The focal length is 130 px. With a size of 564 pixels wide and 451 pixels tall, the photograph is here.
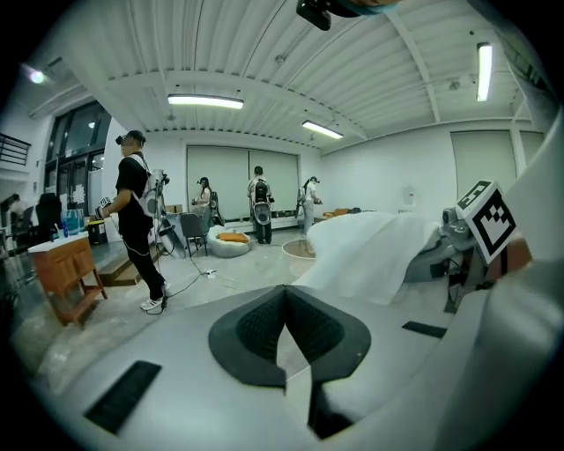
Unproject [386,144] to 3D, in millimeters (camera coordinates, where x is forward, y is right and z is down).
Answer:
(2673, 2719, -2055)

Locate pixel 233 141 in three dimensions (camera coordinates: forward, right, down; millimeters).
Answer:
(3187, -1325, -2203)

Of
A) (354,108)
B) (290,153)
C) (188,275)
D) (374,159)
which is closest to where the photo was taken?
(188,275)

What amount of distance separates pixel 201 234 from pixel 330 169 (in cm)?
439.9

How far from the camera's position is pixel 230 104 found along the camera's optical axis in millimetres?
1594

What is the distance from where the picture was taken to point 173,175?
2645 mm

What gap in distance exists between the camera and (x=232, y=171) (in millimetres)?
3494

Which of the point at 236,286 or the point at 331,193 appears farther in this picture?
the point at 331,193

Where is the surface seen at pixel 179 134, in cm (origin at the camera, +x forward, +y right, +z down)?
(247.2, -258.7, -220.4)

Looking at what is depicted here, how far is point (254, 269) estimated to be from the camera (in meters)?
1.80

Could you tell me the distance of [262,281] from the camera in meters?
1.50

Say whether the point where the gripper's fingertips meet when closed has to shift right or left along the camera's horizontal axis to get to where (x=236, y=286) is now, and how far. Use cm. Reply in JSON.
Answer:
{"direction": "left", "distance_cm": 53.1}

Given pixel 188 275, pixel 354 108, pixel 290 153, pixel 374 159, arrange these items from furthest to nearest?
pixel 290 153
pixel 374 159
pixel 354 108
pixel 188 275

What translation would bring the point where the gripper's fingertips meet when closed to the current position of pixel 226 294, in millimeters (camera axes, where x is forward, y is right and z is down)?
(1120, -599, 706)

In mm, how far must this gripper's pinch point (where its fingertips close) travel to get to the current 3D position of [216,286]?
1617

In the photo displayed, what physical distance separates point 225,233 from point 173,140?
2.81 m

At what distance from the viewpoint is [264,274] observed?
1.66m

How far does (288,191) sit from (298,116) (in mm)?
2316

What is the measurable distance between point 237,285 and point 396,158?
4248 millimetres

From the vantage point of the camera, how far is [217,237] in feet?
7.46

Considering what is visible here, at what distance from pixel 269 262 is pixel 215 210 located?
2.06 metres

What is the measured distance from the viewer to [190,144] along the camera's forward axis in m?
2.71

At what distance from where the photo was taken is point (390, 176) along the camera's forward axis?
9.057 feet

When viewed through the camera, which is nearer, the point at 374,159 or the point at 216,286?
the point at 216,286

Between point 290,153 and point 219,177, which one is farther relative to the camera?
point 290,153

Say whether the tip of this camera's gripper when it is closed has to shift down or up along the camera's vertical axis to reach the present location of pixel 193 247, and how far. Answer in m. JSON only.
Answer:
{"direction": "down", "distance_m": 0.518}

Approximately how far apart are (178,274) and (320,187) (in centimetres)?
471.5
